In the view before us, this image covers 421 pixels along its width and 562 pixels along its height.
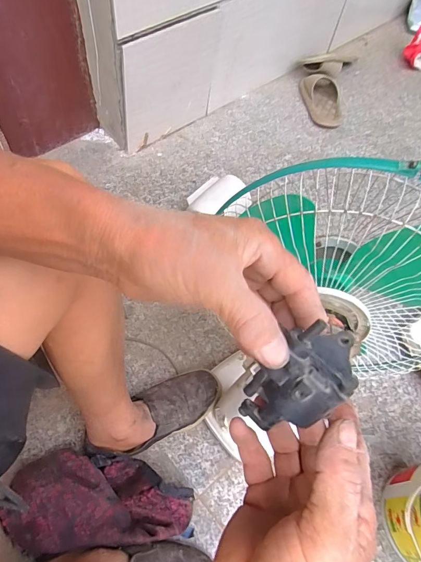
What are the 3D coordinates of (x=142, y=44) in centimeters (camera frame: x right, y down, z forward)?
(-15.6, -50.8, 82.5)

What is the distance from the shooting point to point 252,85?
120.0cm

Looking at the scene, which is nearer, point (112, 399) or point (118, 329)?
point (118, 329)

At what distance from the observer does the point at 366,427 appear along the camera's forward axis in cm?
65.8

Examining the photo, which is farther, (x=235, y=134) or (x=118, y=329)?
(x=235, y=134)

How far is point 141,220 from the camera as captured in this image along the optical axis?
0.192 m

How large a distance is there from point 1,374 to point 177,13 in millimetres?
849

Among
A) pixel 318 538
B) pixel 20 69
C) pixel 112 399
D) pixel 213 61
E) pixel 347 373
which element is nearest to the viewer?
pixel 318 538

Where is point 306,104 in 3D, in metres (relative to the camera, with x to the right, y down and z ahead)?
(0.273, -0.512, 1.169)

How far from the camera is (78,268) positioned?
221 mm

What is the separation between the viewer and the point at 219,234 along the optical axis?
0.645 feet

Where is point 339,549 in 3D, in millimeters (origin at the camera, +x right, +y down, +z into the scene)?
(57, 122, 154)

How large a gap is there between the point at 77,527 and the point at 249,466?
0.373 meters

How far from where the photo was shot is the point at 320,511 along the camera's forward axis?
0.543ft

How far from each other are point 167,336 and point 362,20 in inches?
54.12

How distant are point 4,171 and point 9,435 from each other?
26.7 cm

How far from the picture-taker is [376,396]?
2.265ft

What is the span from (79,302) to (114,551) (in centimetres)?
36.9

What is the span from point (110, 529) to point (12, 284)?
0.396 m

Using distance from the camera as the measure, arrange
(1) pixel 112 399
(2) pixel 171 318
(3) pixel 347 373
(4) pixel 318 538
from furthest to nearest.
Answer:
(2) pixel 171 318, (1) pixel 112 399, (3) pixel 347 373, (4) pixel 318 538

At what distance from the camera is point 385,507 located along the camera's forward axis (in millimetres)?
560

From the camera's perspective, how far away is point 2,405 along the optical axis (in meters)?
0.307

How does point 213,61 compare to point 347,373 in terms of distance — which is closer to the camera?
point 347,373
